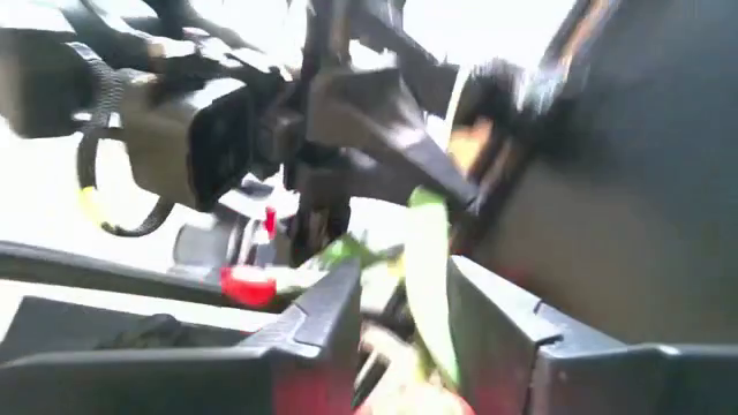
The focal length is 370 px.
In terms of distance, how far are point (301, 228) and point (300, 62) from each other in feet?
0.320

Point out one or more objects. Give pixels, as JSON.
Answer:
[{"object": "leaf", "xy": [427, 277]}]

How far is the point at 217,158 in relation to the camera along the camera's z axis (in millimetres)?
160

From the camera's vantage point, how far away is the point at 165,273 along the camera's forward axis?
434 mm

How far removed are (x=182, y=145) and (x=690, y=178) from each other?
0.396m

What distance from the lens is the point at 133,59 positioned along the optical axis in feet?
0.500

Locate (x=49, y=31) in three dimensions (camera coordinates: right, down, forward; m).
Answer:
(-0.131, -0.070, 0.148)

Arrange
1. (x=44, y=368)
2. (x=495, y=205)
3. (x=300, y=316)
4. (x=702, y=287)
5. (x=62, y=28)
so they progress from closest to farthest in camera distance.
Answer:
(x=44, y=368), (x=300, y=316), (x=62, y=28), (x=702, y=287), (x=495, y=205)

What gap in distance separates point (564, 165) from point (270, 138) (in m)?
0.378

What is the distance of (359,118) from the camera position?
156mm

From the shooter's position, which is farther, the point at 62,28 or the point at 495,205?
the point at 495,205

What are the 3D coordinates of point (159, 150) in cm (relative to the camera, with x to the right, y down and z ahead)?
(-8.4, -2.2, 14.4)

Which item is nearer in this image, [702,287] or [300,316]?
[300,316]

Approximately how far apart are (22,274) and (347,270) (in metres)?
0.457

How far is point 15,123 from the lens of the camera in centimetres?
15.6

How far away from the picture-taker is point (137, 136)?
0.469ft

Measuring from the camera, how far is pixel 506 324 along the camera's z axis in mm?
69

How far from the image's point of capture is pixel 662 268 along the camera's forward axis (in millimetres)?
328
